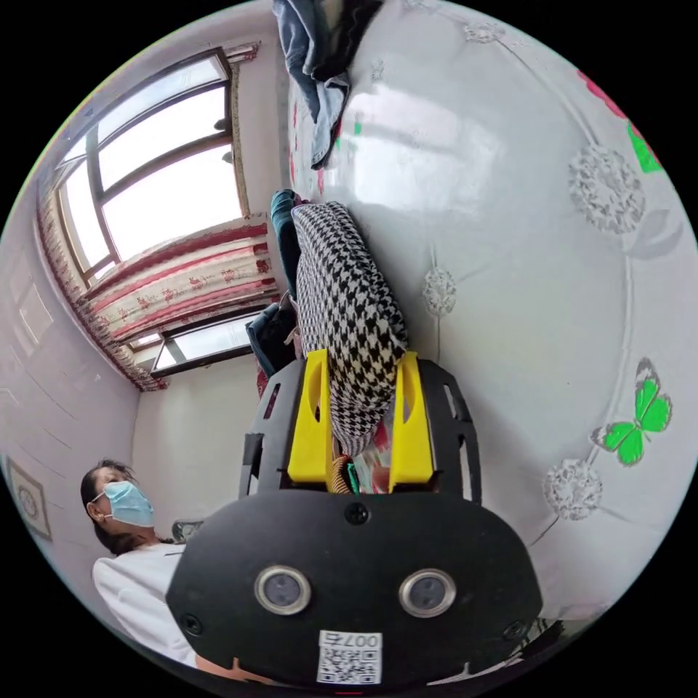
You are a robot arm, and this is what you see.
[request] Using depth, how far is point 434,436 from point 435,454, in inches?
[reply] 0.3 in.
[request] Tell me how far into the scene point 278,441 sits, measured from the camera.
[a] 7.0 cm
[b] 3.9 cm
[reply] [a]
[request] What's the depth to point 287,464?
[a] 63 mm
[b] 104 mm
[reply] [a]
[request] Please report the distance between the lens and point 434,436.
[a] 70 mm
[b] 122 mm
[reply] [a]
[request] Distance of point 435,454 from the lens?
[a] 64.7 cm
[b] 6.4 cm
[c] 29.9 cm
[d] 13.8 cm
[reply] [b]
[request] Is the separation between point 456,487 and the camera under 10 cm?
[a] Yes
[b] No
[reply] [a]
